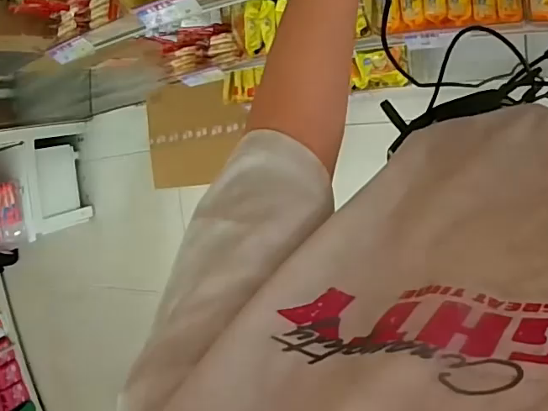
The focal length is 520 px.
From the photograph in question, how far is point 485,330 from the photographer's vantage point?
24.2 centimetres

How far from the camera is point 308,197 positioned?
337 mm

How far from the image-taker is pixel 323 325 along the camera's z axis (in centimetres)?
26.9

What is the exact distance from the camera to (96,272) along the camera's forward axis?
7.195 feet

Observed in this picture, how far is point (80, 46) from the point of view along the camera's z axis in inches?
30.45

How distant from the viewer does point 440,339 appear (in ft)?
0.784
